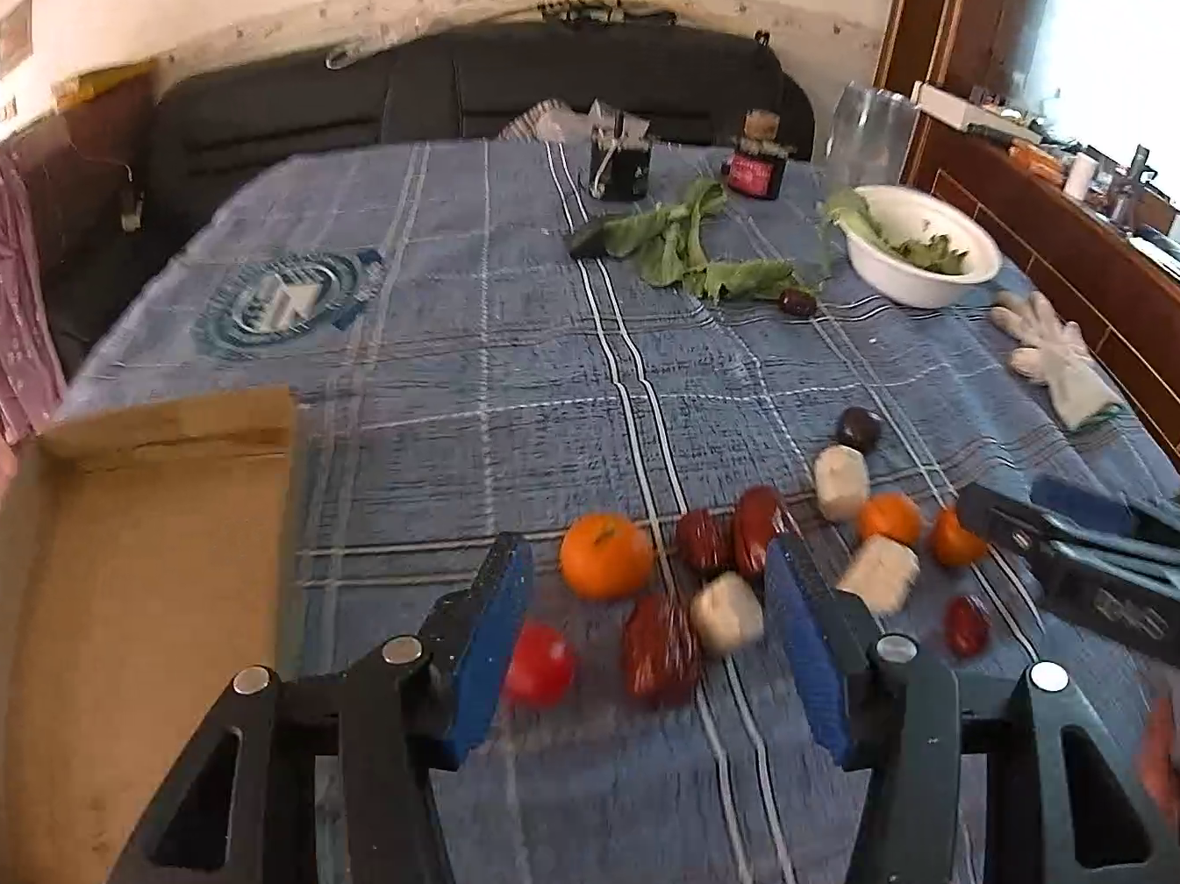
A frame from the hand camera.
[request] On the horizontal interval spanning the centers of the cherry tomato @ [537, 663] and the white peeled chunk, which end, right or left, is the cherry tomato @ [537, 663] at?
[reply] left
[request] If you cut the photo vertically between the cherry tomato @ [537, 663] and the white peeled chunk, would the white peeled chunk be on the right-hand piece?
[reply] yes
